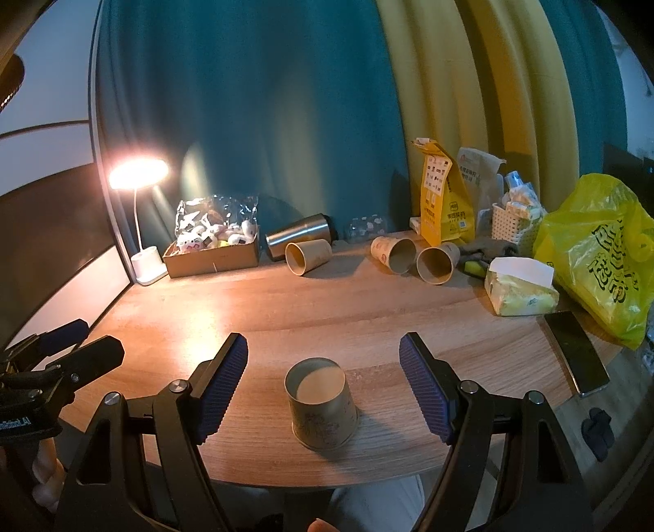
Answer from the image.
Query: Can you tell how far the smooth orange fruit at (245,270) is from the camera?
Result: I can't see the smooth orange fruit here.
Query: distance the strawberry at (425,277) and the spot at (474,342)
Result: The camera can't see the strawberry from here.
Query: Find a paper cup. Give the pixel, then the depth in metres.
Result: (322,405), 0.180 m
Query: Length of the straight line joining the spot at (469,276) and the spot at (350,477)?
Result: approx. 0.411 m
